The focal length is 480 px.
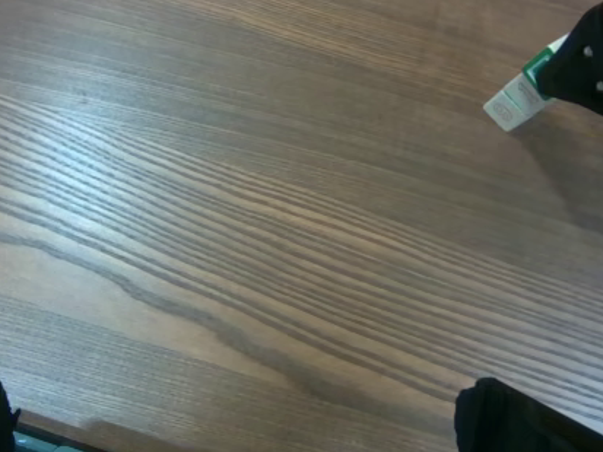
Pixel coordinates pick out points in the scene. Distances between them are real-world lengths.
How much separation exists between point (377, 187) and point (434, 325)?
11.6cm

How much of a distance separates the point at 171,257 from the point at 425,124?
9.18 inches

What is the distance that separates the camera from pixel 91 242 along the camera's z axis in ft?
1.152

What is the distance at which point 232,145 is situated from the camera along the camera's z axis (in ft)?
1.249

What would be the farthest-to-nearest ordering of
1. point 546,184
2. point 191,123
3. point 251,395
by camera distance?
point 546,184
point 191,123
point 251,395

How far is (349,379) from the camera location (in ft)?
1.180

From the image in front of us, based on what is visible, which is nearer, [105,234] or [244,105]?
[105,234]

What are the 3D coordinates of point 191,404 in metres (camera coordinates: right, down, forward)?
(-0.082, 0.133, 0.340)

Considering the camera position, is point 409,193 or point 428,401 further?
point 409,193

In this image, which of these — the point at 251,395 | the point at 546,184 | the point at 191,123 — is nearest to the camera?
the point at 251,395

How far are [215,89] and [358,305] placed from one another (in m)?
0.208

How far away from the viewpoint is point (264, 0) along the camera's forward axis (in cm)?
40.8

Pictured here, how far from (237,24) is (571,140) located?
0.295 m

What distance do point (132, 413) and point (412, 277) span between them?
9.30 inches

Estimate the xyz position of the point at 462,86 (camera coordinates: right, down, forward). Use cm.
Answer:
(13.2, -11.6, 41.7)

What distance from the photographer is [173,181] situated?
0.369 meters

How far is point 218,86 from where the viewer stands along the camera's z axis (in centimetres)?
38.8

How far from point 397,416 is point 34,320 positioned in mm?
283

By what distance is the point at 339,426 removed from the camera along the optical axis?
1.156 ft

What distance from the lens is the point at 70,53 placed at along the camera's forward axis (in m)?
0.376

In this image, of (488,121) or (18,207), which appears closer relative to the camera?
(18,207)

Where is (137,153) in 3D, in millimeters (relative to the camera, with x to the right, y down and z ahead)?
(-132, -58, 369)

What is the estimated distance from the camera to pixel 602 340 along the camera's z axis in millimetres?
393
